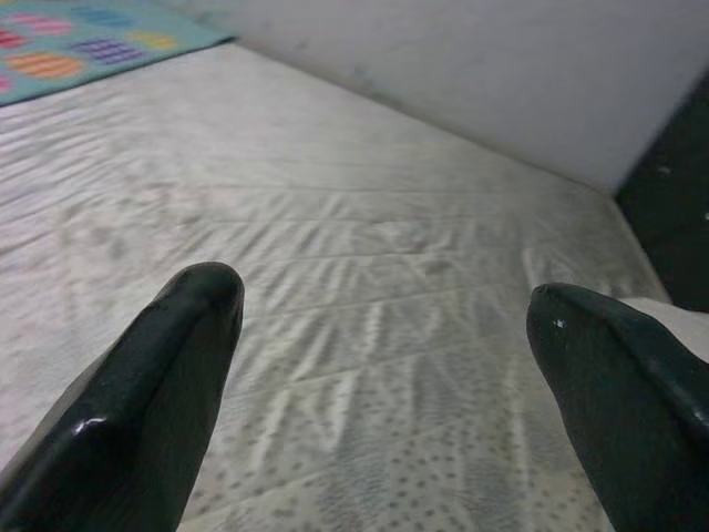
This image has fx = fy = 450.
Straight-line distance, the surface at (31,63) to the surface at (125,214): 0.492 metres.
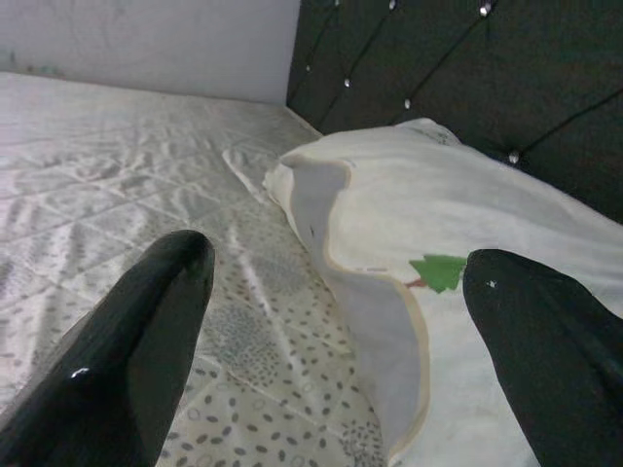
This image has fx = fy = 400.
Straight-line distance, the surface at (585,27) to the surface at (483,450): 0.520 metres.
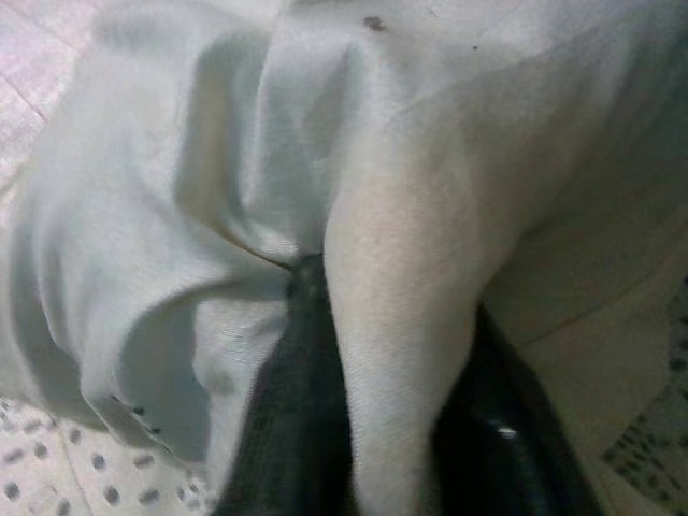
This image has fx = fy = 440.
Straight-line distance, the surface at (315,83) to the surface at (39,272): 0.097 metres.
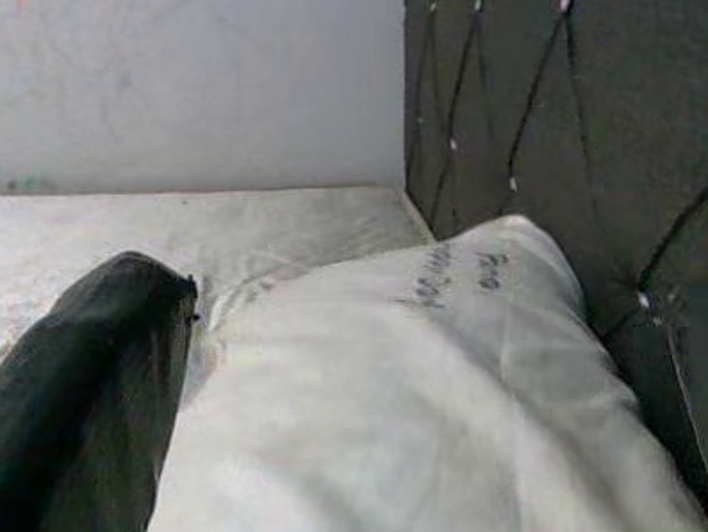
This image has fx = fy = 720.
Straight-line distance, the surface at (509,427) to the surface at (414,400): 0.048 metres.
